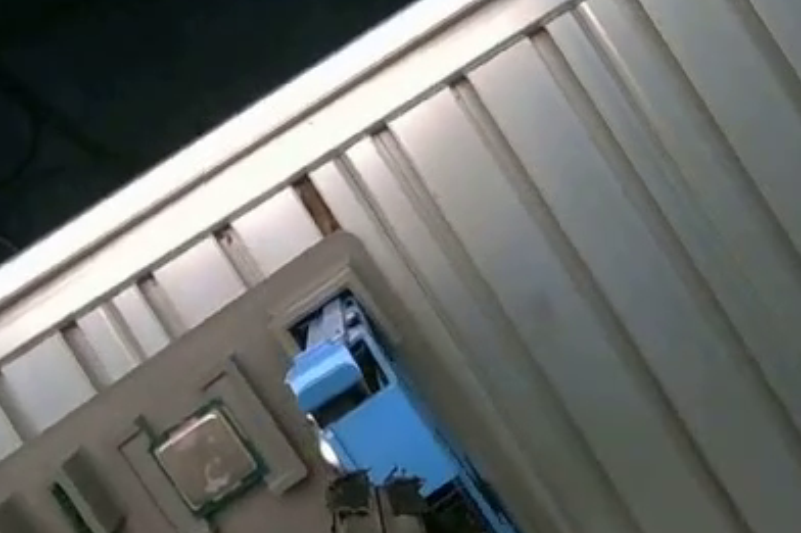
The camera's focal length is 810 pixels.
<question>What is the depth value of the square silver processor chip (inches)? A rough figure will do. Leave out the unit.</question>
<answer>13</answer>
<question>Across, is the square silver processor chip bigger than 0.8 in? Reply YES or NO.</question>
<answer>YES</answer>
